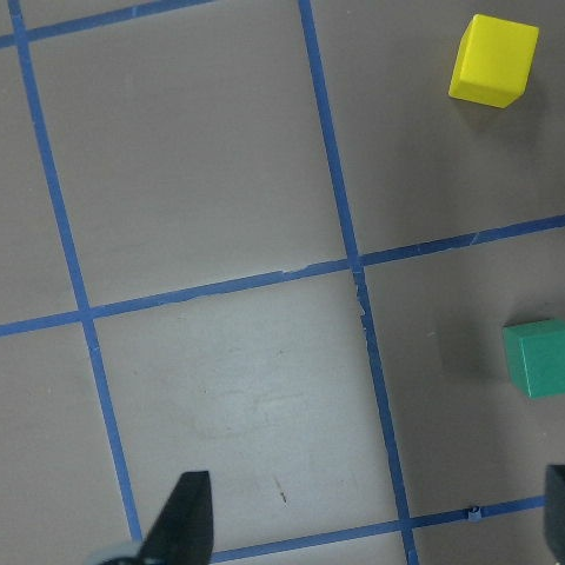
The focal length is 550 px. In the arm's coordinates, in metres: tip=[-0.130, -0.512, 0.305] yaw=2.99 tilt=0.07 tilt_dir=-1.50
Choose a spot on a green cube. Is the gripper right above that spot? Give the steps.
Green cube: pixel (546, 359)
Where the gripper would land: (355, 334)
Gap right in the picture ≈ 0.147 m
Gap up in the picture ≈ -0.016 m
Picture right, in the arm's axes = (cos(yaw), sin(yaw)) = (cos(2.99), sin(2.99)) = (-0.989, 0.151)
Picture up, in the arm's axes = (-sin(yaw), cos(yaw)) = (-0.151, -0.989)
Move = gap right * picture right + gap up * picture up = 0.147 * (-0.989, 0.151) + (-0.016) * (-0.151, -0.989) = (-0.143, 0.038) m
Goal = tip + move = (-0.130, -0.512) + (-0.143, 0.038) = (-0.273, -0.474) m
Length of the move = sqrt((-0.143)^2 + 0.038^2) = 0.148 m
Lined up (within 0.02 m)? 0.148 >= 0.02, so no
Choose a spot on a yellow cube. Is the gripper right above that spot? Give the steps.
Yellow cube: pixel (497, 47)
Where the gripper would land: (355, 334)
Gap right in the picture ≈ 0.108 m
Gap up in the picture ≈ 0.217 m
Picture right, in the arm's axes = (cos(yaw), sin(yaw)) = (cos(2.99), sin(2.99)) = (-0.989, 0.151)
Picture up, in the arm's axes = (-sin(yaw), cos(yaw)) = (-0.151, -0.989)
Move = gap right * picture right + gap up * picture up = 0.108 * (-0.989, 0.151) + 0.217 * (-0.151, -0.989) = (-0.140, -0.198) m
Goal = tip + move = (-0.130, -0.512) + (-0.140, -0.198) = (-0.270, -0.710) m
Length of the move = sqrt((-0.140)^2 + (-0.198)^2) = 0.242 m
Lined up (within 0.02 m)? 0.242 >= 0.02, so no
